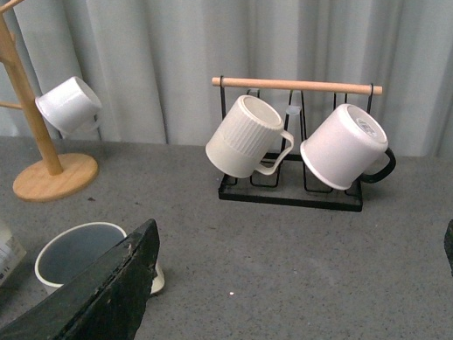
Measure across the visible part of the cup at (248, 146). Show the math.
Real size ≈ 11.6 cm
Edges: (230, 175), (274, 109)
Size in pixels = sqrt((274 - 230)^2 + (175 - 109)^2) = 79 px
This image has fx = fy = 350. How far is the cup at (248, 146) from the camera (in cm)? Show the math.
Depth = focal length * real size / size in pixels = 350 * 11.6 / 79 = 51.4 cm
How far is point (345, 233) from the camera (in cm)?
49.1
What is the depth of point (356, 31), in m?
0.582
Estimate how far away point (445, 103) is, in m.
0.631
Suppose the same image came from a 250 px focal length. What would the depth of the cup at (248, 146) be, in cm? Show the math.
Depth = focal length * real size / size in pixels = 250 * 11.6 / 79 = 36.7 cm
